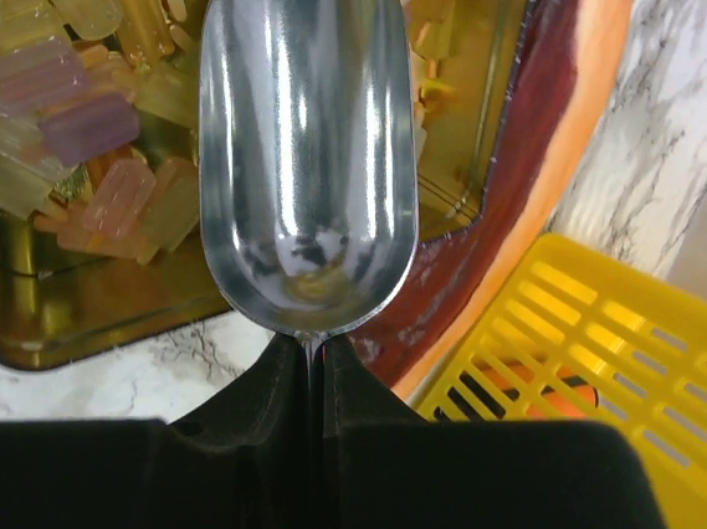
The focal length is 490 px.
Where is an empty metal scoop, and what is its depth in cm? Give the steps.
Position in the image: (306, 155)
Opposite edges: (199, 153), (414, 153)
Size in the image = 414 − 199 = 215 px
True size ≈ 5.5 cm
Depth = focal length × true size ÷ size in the image = 490 × 5.5 ÷ 215 = 12.5 cm
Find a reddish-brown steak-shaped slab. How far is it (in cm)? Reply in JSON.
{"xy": [554, 155], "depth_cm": 23.7}
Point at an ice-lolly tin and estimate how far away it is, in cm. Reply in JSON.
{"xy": [45, 317], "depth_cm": 14.8}
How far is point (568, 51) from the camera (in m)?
0.207
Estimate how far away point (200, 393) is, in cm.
24.4
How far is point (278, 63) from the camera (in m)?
0.123
